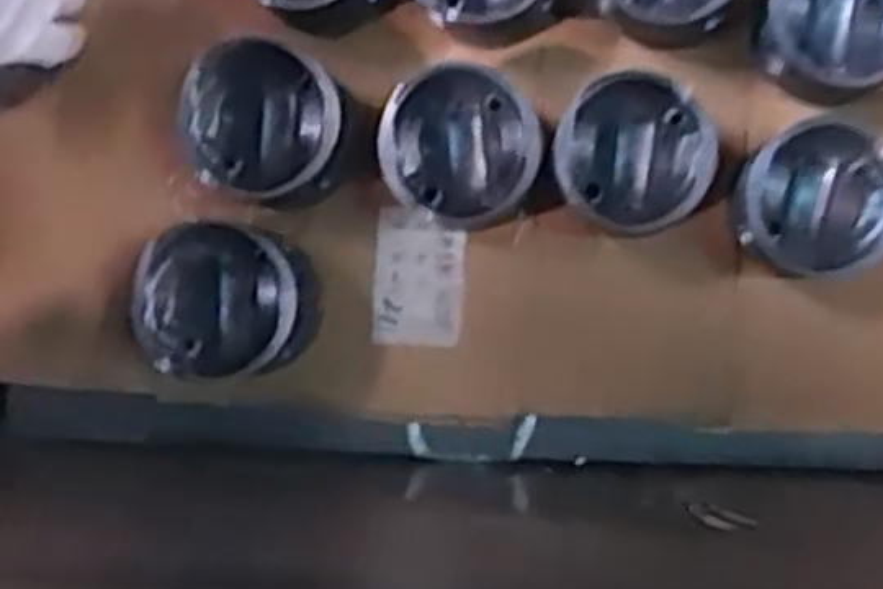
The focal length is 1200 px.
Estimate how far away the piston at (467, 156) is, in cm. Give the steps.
Opposite edges: (376, 146), (547, 146)
Physical size ≈ 9.7 cm
Apparent size = 547 − 376 = 171 px
Depth = focal length × physical size / apparent size = 1200 × 9.7 / 171 = 68.1 cm
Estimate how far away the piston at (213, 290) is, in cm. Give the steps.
Opposite edges: (130, 300), (318, 300)
Physical size ≈ 10.3 cm
Apparent size = 318 − 130 = 188 px
Depth = focal length × physical size / apparent size = 1200 × 10.3 / 188 = 65.7 cm
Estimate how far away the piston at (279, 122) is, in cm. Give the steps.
Opposite edges: (176, 121), (360, 121)
Physical size ≈ 10.3 cm
Apparent size = 360 − 176 = 184 px
Depth = focal length × physical size / apparent size = 1200 × 10.3 / 184 = 67.2 cm
